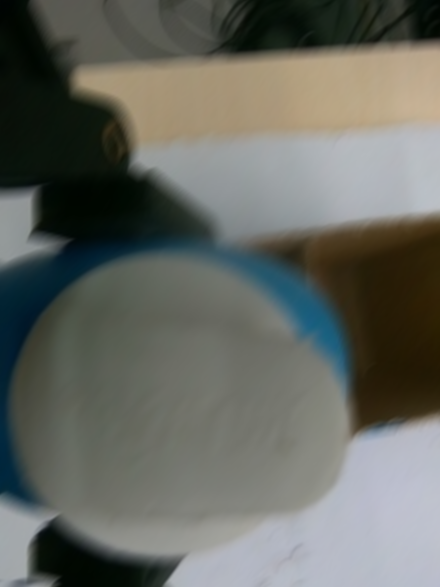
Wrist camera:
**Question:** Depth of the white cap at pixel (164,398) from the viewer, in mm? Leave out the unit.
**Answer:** 55

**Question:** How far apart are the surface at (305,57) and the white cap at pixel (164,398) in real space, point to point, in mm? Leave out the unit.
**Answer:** 435

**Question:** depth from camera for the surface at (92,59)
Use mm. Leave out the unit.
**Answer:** 1069

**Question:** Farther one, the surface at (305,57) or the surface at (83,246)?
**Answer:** surface at (305,57)

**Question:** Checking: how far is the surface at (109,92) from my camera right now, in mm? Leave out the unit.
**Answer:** 382

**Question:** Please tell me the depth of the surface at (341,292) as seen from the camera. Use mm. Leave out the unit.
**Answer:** 356

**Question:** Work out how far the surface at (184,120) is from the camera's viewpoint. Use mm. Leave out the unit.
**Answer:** 383

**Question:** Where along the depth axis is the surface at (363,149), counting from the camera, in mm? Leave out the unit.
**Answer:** 389

